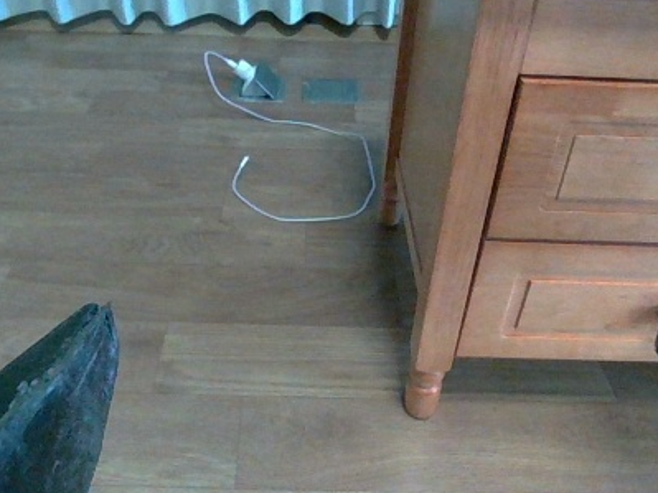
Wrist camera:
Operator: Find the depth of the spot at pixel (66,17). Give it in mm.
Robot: 1609 millimetres
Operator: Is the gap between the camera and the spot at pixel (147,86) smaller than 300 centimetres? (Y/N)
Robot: Y
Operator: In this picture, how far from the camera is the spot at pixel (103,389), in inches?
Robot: 3.8 inches
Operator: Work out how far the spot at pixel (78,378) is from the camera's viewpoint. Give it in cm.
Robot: 8.7 centimetres
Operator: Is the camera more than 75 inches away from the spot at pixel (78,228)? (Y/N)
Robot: N
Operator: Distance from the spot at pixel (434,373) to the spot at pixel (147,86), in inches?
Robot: 38.7 inches
